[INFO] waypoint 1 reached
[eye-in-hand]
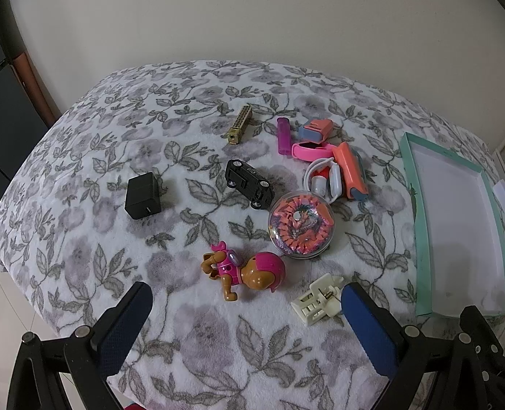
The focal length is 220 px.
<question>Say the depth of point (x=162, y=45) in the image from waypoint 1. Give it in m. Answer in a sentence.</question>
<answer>From the lens, point (x=162, y=45) in the image from waypoint 1 is about 0.518 m away.</answer>
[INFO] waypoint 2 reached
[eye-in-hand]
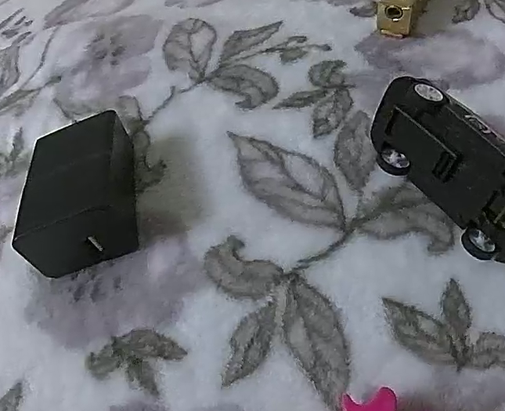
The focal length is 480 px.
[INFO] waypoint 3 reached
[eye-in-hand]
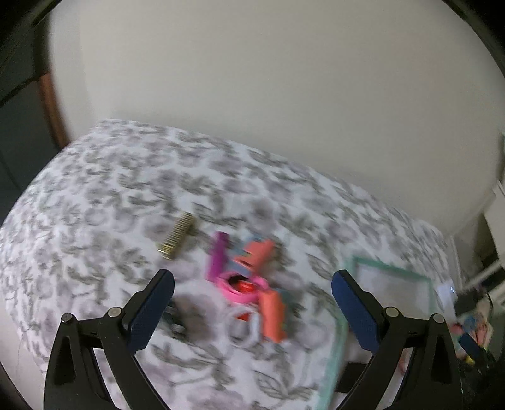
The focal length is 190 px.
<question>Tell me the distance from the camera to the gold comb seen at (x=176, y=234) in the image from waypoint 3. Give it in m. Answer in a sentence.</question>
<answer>The distance from the camera to the gold comb seen at (x=176, y=234) in the image from waypoint 3 is 0.274 m.</answer>
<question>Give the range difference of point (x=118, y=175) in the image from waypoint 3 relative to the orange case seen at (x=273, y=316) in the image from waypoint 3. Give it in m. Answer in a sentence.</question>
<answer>Relative to the orange case seen at (x=273, y=316) in the image from waypoint 3, point (x=118, y=175) in the image from waypoint 3 is further back by 0.152 m.</answer>
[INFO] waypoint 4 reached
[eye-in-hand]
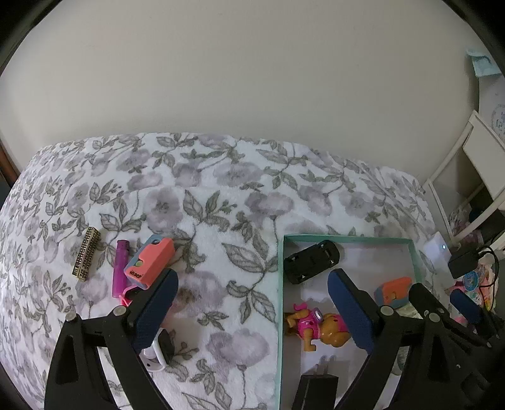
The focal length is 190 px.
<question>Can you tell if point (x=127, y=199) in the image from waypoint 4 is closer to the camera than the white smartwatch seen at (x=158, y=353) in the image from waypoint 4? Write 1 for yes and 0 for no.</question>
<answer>0</answer>
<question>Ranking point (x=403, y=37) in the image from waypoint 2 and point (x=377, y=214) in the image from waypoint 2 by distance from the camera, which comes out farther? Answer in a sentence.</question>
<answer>Measured from the camera, the farther of point (x=403, y=37) in the image from waypoint 2 and point (x=377, y=214) in the image from waypoint 2 is point (x=403, y=37) in the image from waypoint 2.</answer>
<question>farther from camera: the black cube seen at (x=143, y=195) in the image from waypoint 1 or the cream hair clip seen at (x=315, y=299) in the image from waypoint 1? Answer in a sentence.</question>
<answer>Seen from the camera, of the black cube seen at (x=143, y=195) in the image from waypoint 1 and the cream hair clip seen at (x=315, y=299) in the image from waypoint 1 the further one is the black cube.</answer>
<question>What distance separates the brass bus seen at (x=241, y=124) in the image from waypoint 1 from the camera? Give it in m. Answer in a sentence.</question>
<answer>The brass bus seen at (x=241, y=124) in the image from waypoint 1 sits 0.321 m from the camera.</answer>
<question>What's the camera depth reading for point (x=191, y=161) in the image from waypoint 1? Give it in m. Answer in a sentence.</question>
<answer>The scene depth at point (x=191, y=161) in the image from waypoint 1 is 0.308 m.</answer>
